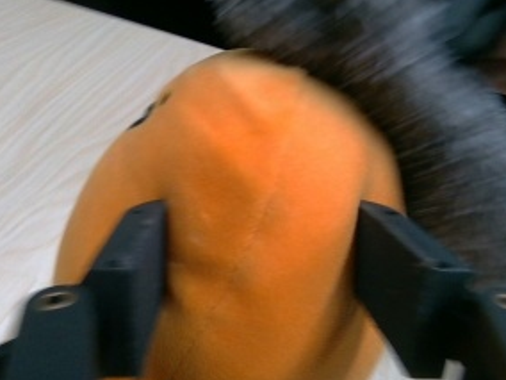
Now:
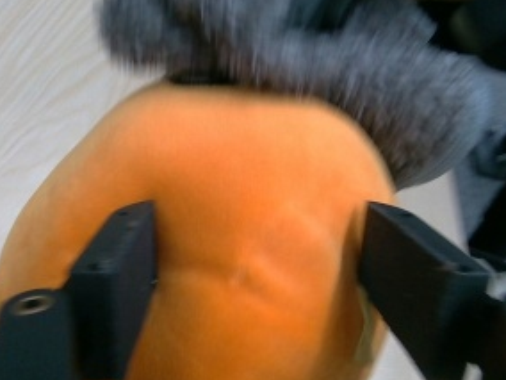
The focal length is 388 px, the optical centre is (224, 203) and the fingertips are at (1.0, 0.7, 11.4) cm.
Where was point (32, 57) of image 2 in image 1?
[53, 138]
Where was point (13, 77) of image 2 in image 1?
[30, 156]
